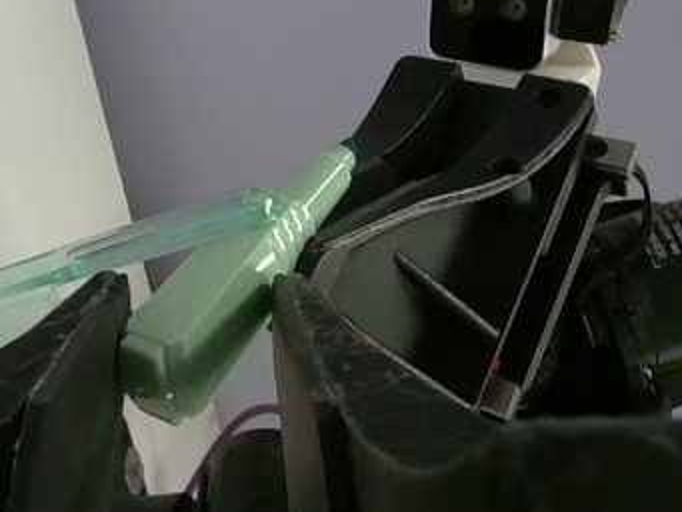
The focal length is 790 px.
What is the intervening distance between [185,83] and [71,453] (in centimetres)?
55.9

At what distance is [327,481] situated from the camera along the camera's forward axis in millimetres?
67

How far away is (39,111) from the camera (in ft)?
1.493

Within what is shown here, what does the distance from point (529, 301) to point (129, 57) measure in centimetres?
47.1

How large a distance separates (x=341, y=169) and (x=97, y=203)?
15.47 inches

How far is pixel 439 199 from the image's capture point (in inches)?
7.54

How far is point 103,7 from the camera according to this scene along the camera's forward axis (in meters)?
0.595

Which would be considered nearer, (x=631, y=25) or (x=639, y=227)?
(x=639, y=227)

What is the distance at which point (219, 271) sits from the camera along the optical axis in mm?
143

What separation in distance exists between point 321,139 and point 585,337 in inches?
14.43

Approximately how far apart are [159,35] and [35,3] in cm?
14.3

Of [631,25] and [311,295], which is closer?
[311,295]

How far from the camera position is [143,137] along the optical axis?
63.1cm

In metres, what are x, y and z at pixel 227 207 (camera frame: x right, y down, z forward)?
(-0.023, -0.010, 0.152)

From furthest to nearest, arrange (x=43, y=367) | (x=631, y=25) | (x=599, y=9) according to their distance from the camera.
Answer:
(x=631, y=25), (x=599, y=9), (x=43, y=367)

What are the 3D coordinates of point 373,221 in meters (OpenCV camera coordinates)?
(0.007, -0.008, 0.176)

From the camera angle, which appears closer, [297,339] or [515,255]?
[297,339]

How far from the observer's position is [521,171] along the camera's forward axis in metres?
0.207

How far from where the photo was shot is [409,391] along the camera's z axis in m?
0.090

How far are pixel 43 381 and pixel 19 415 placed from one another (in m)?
0.010

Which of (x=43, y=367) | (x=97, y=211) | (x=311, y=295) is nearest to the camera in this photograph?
(x=43, y=367)

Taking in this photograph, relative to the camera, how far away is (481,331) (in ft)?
0.694

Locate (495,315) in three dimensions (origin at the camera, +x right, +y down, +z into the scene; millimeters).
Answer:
(40, 15, 216)
